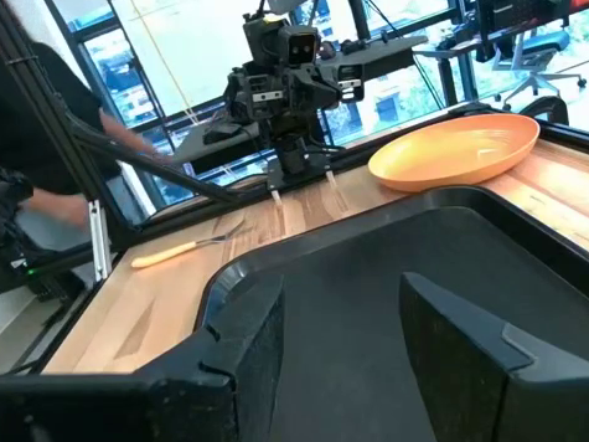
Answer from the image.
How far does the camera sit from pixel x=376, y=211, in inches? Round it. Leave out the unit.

20

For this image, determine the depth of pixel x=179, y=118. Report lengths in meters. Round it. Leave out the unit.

3.39

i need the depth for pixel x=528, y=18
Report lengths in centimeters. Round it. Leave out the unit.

207

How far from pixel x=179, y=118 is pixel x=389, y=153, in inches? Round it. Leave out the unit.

119

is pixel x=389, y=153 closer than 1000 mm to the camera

Yes.

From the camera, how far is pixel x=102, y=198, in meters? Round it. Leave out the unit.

0.74

